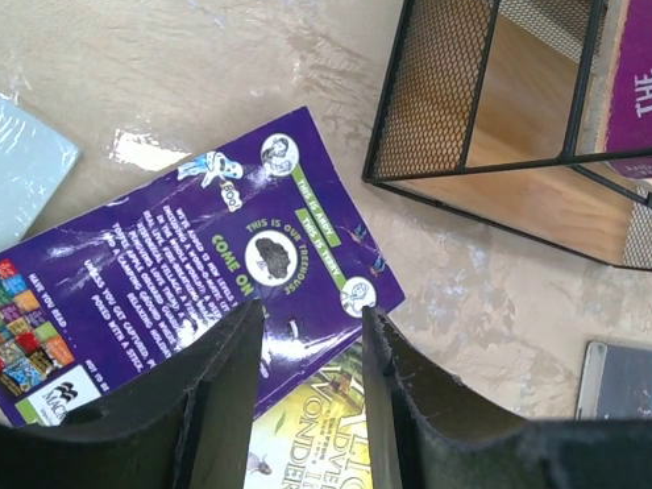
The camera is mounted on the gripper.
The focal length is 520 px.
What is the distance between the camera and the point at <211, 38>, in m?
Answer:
0.29 meters.
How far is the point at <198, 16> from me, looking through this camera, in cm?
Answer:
29 centimeters.
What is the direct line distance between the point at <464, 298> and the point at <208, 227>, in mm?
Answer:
225 millimeters.
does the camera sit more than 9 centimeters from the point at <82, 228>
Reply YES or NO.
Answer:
YES.
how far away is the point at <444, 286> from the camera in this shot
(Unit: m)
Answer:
0.39 meters.
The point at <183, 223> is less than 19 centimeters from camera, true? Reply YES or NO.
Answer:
NO.
